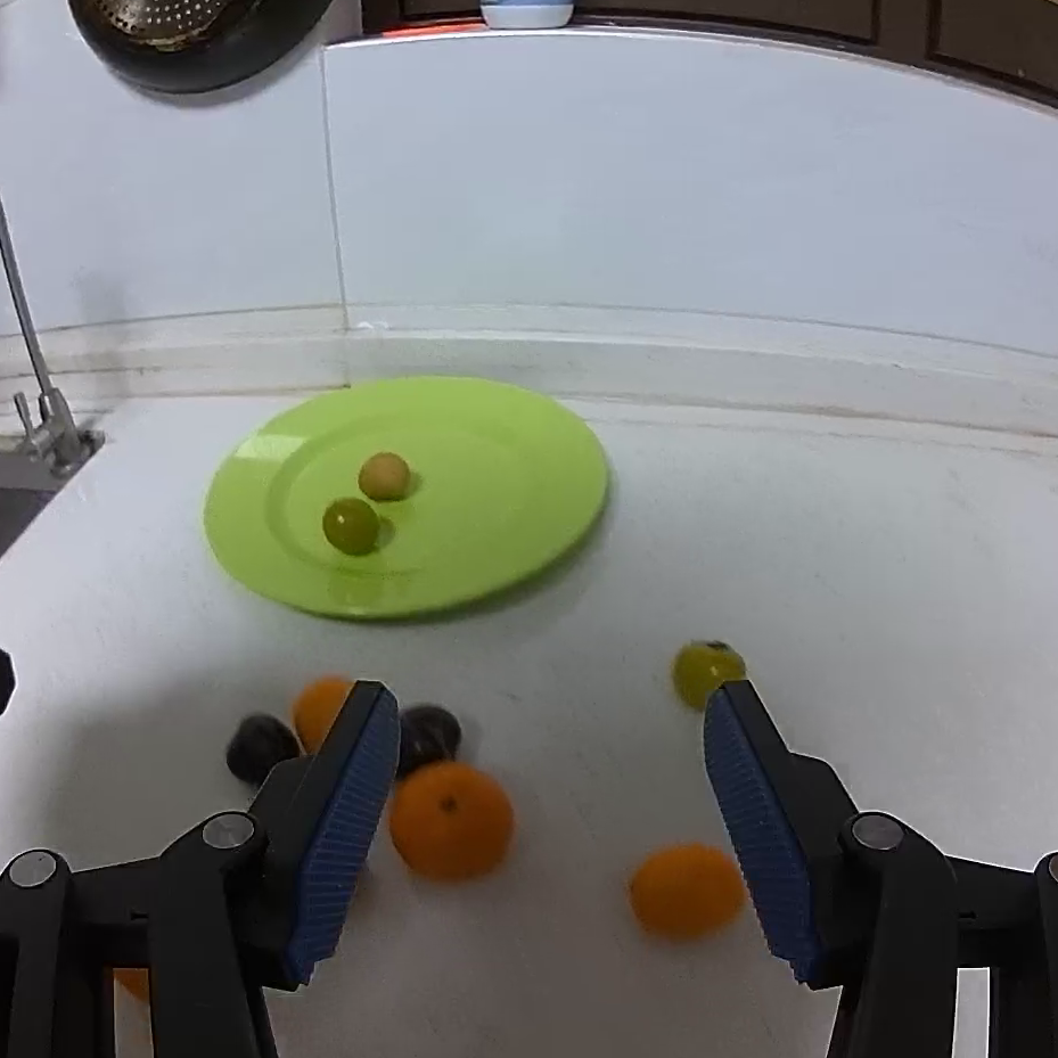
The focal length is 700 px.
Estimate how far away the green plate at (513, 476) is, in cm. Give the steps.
Physical size ≈ 21.7 cm
Edge pixels: (205, 530), (606, 463)
Size in pixels = sqrt((606 - 205)^2 + (530 - 463)^2) = 407 px
Depth = focal length * physical size / size in pixels = 700 * 21.7 / 407 = 37.3 cm
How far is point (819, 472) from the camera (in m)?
0.41
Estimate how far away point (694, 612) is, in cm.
31.7
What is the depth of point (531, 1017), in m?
0.17
